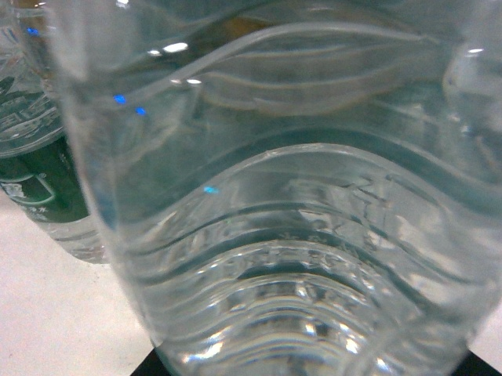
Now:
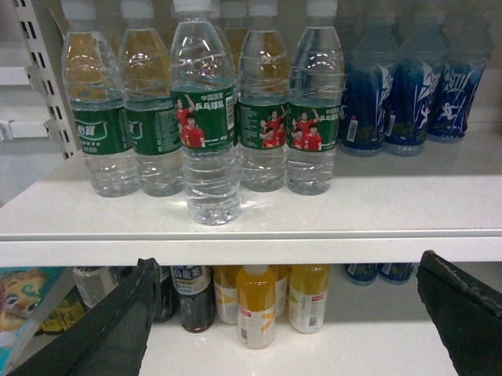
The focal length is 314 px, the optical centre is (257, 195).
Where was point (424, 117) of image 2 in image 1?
out of view
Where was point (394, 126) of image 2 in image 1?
out of view
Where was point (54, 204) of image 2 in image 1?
[7, 279]
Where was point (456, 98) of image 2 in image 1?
out of view
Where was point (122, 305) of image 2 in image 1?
on the gripper
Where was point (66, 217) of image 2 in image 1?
[25, 326]
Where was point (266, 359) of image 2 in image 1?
out of view
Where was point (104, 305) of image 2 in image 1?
on the gripper
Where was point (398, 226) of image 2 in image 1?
out of view
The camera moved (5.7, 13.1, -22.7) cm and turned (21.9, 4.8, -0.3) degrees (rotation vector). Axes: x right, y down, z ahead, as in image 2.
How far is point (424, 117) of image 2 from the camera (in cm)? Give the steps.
Same point in image 1: out of view, so can't triangulate
Depth by eye: about 50.5 cm
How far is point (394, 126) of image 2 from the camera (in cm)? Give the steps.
Same point in image 1: out of view, so can't triangulate
Depth by eye: about 52.4 cm
